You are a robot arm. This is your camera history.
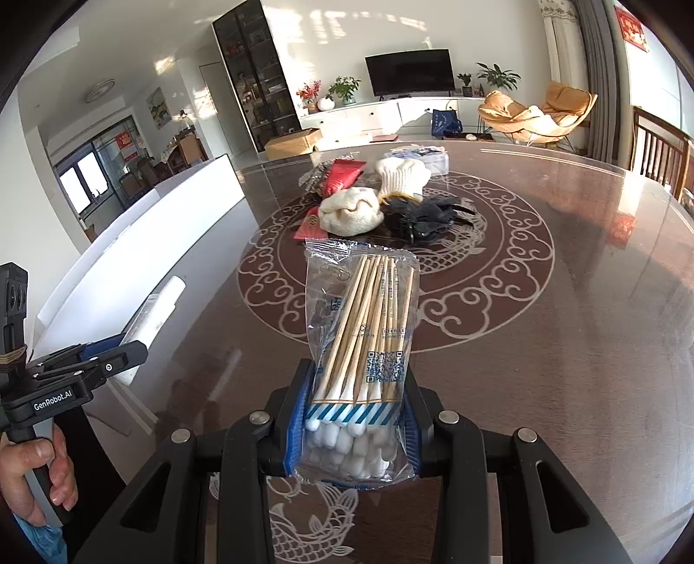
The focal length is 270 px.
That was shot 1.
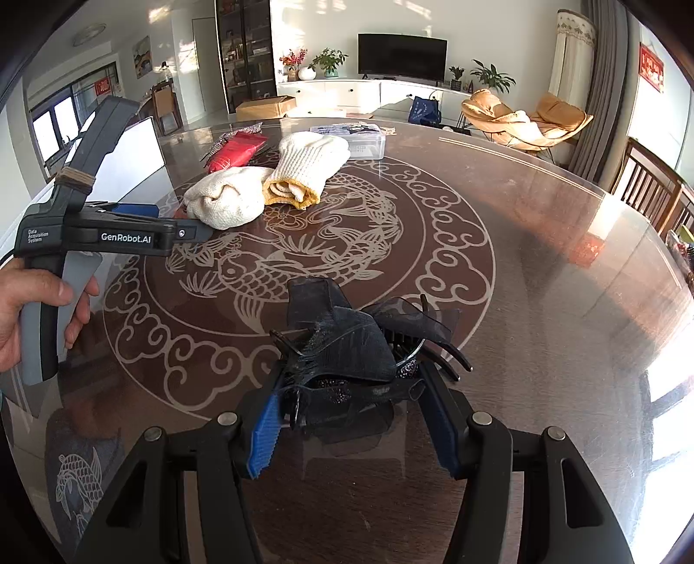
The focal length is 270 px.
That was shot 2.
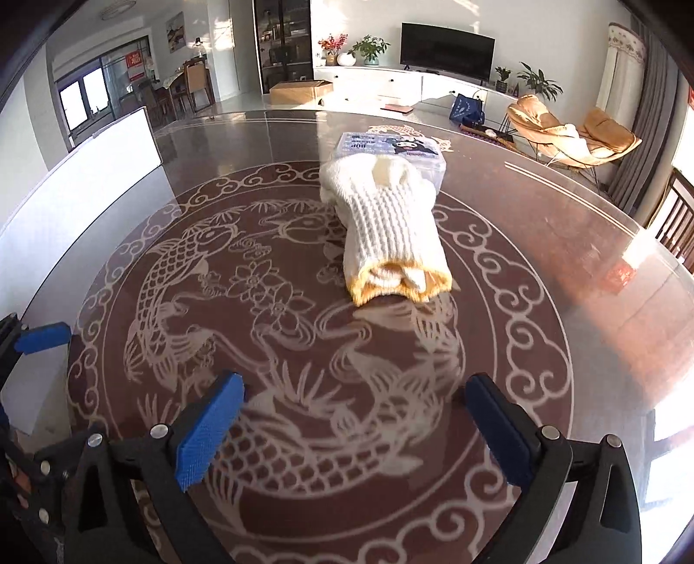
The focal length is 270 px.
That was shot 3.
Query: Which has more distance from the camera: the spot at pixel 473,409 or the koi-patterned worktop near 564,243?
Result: The koi-patterned worktop near 564,243.
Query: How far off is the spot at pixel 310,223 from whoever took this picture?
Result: 0.172 m.
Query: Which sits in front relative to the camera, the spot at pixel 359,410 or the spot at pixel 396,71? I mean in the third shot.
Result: The spot at pixel 359,410.
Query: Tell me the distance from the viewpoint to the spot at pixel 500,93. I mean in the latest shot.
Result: 1.555 m.
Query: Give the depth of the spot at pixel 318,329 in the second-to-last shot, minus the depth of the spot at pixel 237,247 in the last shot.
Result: -0.053 m.
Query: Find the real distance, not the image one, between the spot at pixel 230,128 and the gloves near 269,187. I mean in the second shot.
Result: 0.421 m.
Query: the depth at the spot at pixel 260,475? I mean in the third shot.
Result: 0.085 m.
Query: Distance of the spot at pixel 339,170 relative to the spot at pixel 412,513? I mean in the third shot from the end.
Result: 0.329 m.
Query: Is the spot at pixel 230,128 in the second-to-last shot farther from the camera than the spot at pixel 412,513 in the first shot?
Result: Yep.
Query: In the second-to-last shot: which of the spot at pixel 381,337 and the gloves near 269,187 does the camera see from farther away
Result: The gloves near 269,187.
